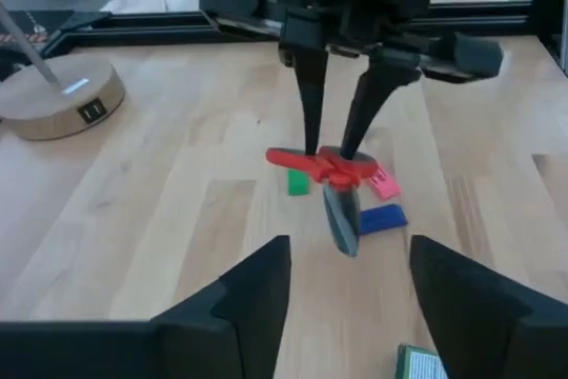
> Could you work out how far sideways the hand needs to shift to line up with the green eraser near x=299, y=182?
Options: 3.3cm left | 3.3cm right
3.3cm left
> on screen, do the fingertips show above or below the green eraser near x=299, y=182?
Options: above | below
below
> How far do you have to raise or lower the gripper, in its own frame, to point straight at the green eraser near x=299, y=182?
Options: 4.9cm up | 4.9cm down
4.9cm down
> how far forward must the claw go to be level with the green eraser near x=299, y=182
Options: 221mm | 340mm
221mm
